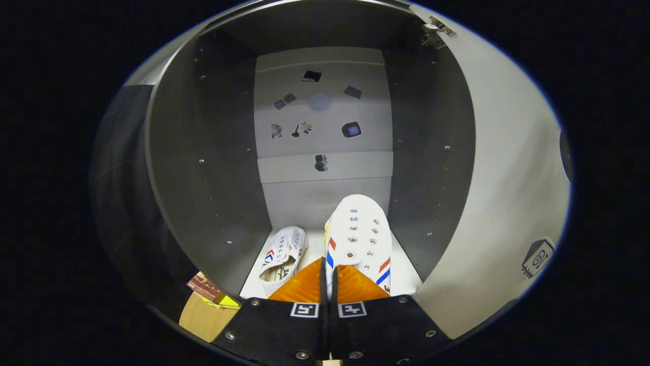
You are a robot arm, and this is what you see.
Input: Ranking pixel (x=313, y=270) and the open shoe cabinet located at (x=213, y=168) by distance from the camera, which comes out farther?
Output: open shoe cabinet located at (x=213, y=168)
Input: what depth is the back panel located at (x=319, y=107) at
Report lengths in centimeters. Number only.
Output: 34.9
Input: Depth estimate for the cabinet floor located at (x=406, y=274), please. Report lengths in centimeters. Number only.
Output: 25.0
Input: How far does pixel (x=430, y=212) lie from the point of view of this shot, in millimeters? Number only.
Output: 230
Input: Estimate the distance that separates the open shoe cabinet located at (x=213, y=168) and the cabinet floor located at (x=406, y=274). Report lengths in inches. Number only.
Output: 15.6
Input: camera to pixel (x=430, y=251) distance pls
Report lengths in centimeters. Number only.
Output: 21.6
